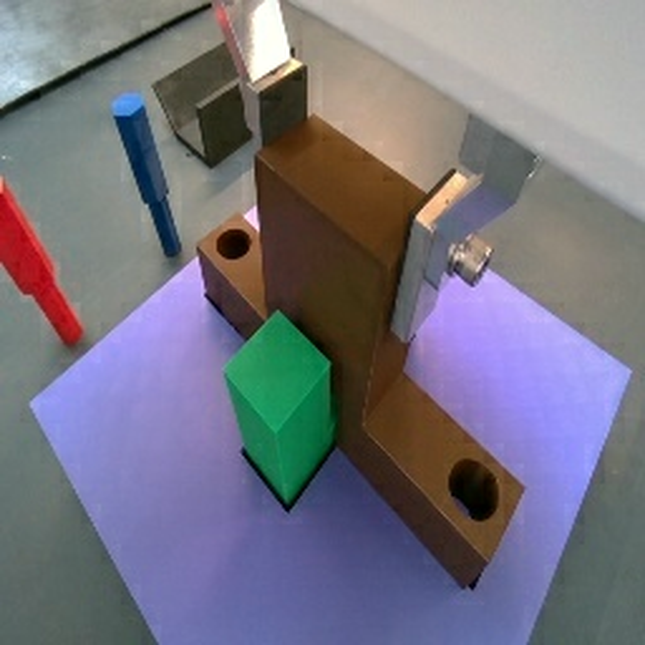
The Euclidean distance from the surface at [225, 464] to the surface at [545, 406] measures 16.4 cm.
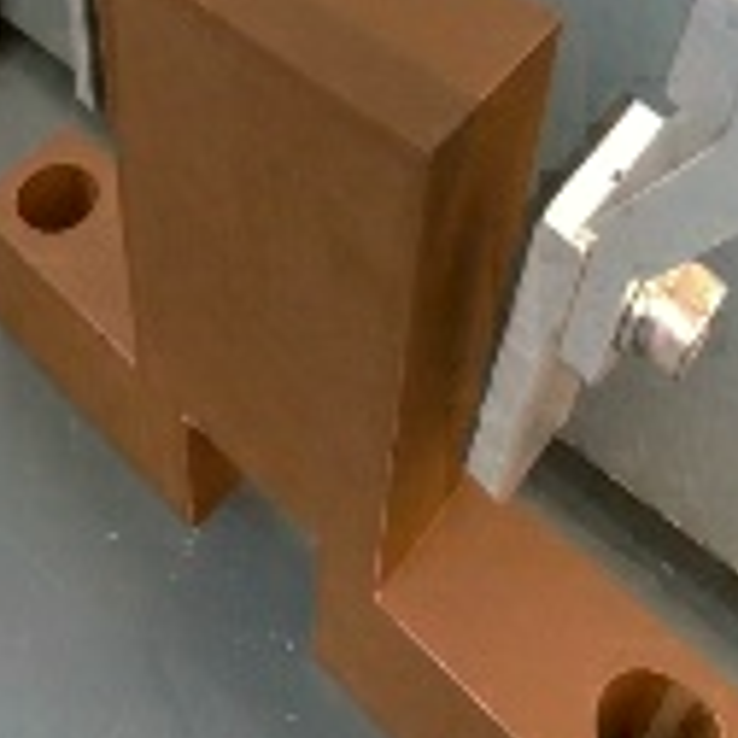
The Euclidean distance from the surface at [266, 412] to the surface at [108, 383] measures 5.5 cm.
